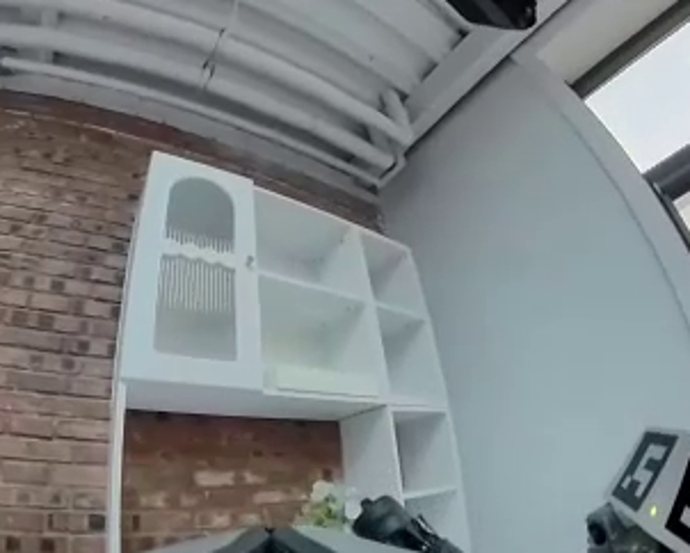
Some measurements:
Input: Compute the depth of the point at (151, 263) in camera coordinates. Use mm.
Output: It's 680 millimeters away.
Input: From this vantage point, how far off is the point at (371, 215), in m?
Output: 2.083 meters.
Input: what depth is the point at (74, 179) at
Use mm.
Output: Around 994 millimeters.
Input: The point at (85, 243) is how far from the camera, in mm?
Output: Estimated at 906 millimeters.
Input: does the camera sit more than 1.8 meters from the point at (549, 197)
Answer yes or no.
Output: No
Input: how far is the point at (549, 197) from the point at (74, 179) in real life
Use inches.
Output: ~69.9 inches
